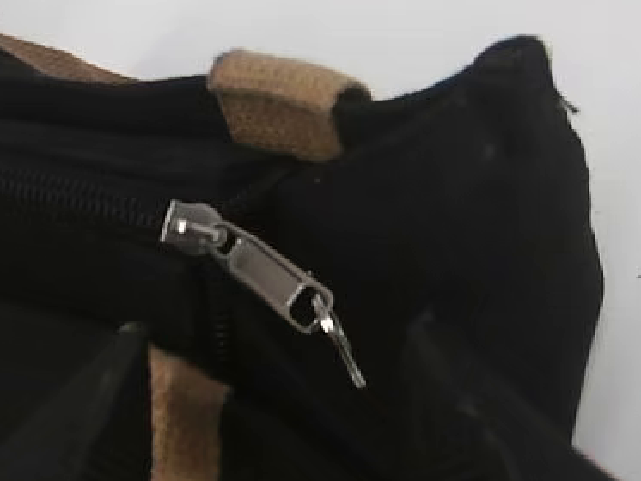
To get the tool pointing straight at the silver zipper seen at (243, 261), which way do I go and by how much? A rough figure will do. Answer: 5mm left, 12mm up
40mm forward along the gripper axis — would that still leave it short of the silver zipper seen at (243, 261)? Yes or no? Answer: no
